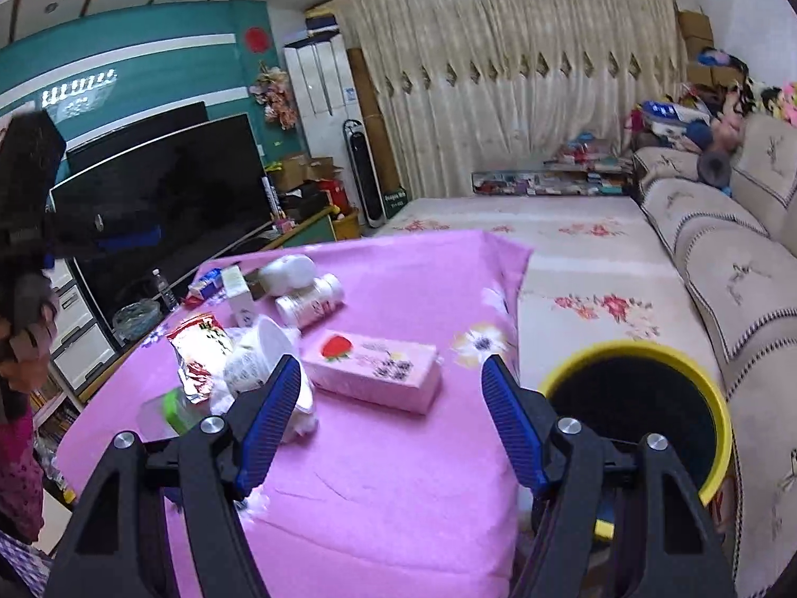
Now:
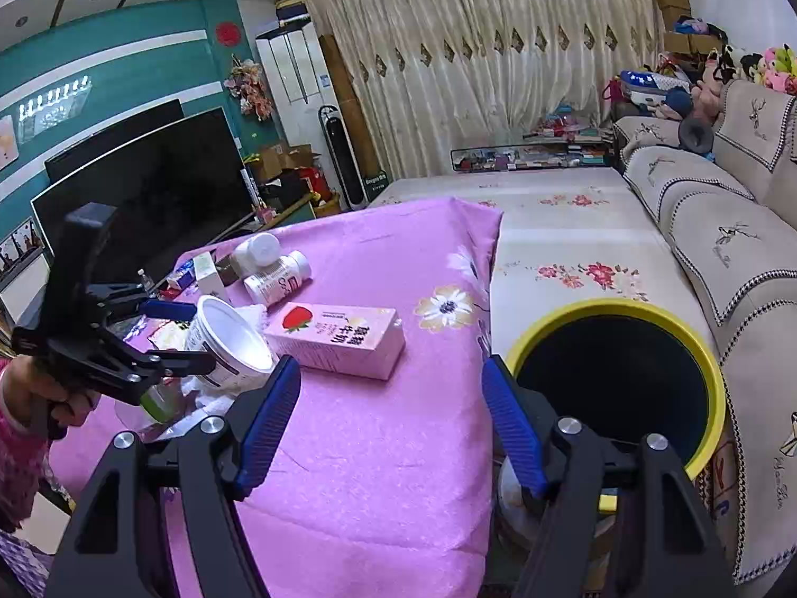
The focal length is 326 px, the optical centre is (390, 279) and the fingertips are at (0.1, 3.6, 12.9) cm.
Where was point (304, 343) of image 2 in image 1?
[344, 374]
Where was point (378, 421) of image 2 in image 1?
[417, 454]
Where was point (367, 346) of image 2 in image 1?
[411, 383]
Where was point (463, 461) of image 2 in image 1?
[497, 493]
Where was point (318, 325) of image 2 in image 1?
[359, 357]
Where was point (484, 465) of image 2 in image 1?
[514, 497]
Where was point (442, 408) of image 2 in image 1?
[478, 444]
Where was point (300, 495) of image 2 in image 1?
[339, 523]
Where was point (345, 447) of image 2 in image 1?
[383, 478]
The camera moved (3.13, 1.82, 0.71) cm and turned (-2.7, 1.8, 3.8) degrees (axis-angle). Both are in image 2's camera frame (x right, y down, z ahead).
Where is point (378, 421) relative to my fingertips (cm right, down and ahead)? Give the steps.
Same point in image 1: (417, 454)
Lens distortion: too large to triangulate
Depth ≈ 23.0 cm
Right of the camera ≈ -0.9 cm
Down from the camera ≈ 10.7 cm
Offset = (right, down, depth) − fingertips = (-0.9, 10.7, 23.0) − (0.1, 3.6, 12.9) = (-1.0, 7.1, 10.1) cm
Would the fingertips close on that exact spot? no
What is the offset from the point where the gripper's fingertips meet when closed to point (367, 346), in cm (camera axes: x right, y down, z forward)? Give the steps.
Same point in image 1: (411, 383)
Lens distortion: small
Corrected for the turn = (411, 383) rotated by (2.7, -1.8, -3.8) degrees = (407, 365)
Disparity in x = 407 − 367 = 40 px
Pixels from centre = 407 − 390 = 17 px
Depth = (focal length × move right − pixels from centre × move ahead) ÷ disparity = (326 × 3.13 − 17 × 0.71) ÷ 40 = (1020.38 − 12.07) ÷ 40 = 1008.31 ÷ 40 = 25.2 cm
Right of the camera = (x − centre x) × depth ÷ focal length = (367 − 390) × 25.2 ÷ 326 = -1.8 cm
Down from the camera = (y − centre y) × depth ÷ focal length = (346 − 279) × 25.2 ÷ 326 = 5.2 cm
Offset = (right, down, depth) − fingertips = (-1.8, 5.2, 25.2) − (0.1, 3.6, 12.9) = (-1.9, 1.6, 12.3) cm
Would the fingertips close on that exact spot? no
